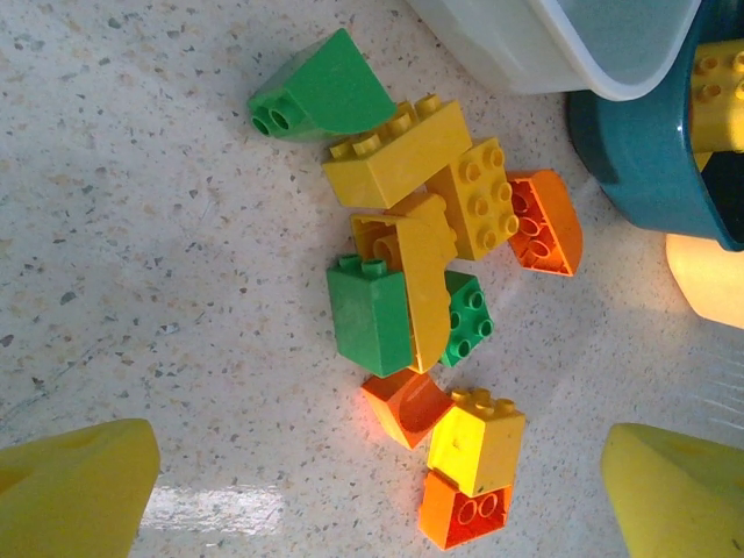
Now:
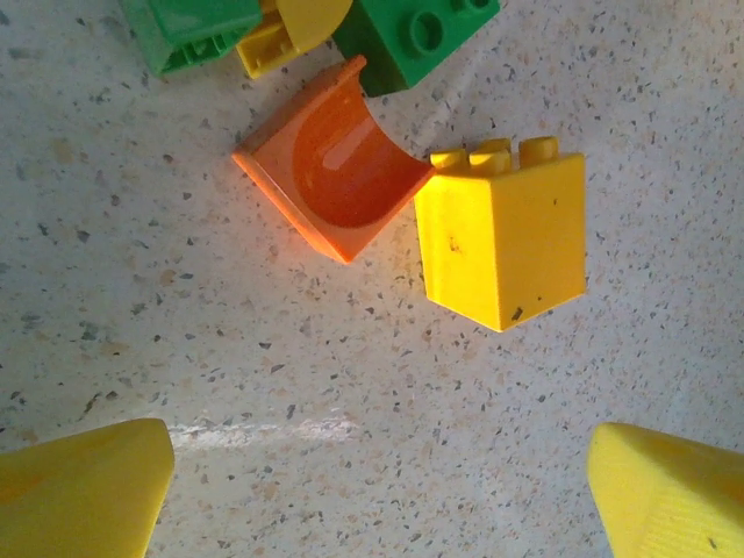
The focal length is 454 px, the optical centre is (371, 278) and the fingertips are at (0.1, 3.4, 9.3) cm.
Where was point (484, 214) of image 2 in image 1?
[477, 436]
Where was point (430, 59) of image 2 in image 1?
[460, 358]
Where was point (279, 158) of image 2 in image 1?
[394, 402]
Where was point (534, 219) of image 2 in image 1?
[498, 442]
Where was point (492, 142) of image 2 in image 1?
[482, 391]
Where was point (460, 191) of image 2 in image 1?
[467, 419]
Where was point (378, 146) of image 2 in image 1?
[429, 390]
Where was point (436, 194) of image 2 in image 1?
[450, 412]
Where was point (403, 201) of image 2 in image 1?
[438, 420]
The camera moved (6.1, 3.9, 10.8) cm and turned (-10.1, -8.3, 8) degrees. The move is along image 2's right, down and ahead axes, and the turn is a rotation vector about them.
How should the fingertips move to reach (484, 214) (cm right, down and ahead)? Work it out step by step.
Match in image 1: (477, 436)
Lens distortion: small
With the camera's turn undone = (477, 436) rotated by (10.1, 8.3, -8) degrees = (559, 335)
Disparity in y = 335 - 214 = 121 px
Pixels from centre = 335 - 278 = 57 px
Depth = (focal length * move down - pixels from centre * move ahead) / disparity = (454 * 3.9 - 57 * 10.8) / 121 = (1770.6 - 615.6) / 121 = 1155 / 121 = 9.5 cm
Right of the camera = (x - centre x) * depth / focal length = (484 - 371) * 9.5 / 454 = 2.4 cm
Down from the camera = (y - centre y) * depth / focal length = (214 - 278) * 9.5 / 454 = -1.3 cm
From the fingertips = (right, down, depth) - fingertips = (2.4, -1.3, 9.5) - (0.1, 3.4, 9.3) = (2.3, -4.7, 0.2) cm
Between the fingers? no
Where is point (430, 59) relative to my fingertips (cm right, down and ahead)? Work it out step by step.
Match in image 1: (460, 358)
Lens distortion: small
With the camera's turn undone = (460, 358) rotated by (10.1, 8.3, -8) degrees = (534, 261)
Disparity in y = 261 - 59 = 202 px
Pixels from centre = 261 - 278 = -17 px
Depth = (focal length * move down - pixels from centre * move ahead) / disparity = (454 * 3.9 - (-17) * 10.8) / 202 = (1770.6 - (-183.6)) / 202 = 1954.2 / 202 = 9.7 cm
Right of the camera = (x - centre x) * depth / focal length = (430 - 371) * 9.7 / 454 = 1.3 cm
Down from the camera = (y - centre y) * depth / focal length = (59 - 278) * 9.7 / 454 = -4.7 cm
From the fingertips = (right, down, depth) - fingertips = (1.3, -4.7, 9.7) - (0.1, 3.4, 9.3) = (1.2, -8.1, 0.4) cm
Between the fingers? no
